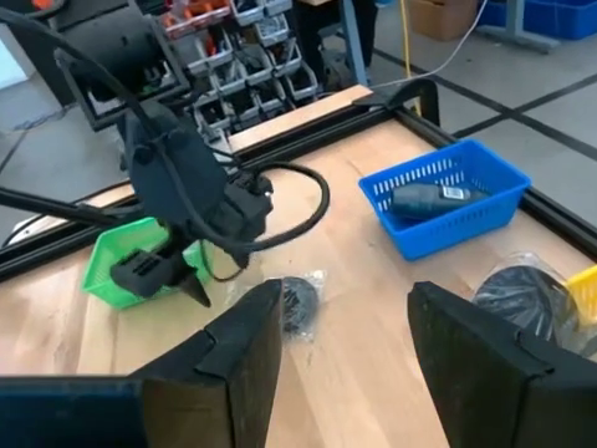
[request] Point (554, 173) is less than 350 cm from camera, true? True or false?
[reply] True
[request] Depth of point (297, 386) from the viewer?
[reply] 36.6 cm
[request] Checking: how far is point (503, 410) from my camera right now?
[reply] 6.3 cm
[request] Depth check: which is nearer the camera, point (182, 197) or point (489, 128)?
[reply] Point (182, 197)
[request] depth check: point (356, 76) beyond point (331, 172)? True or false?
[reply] True
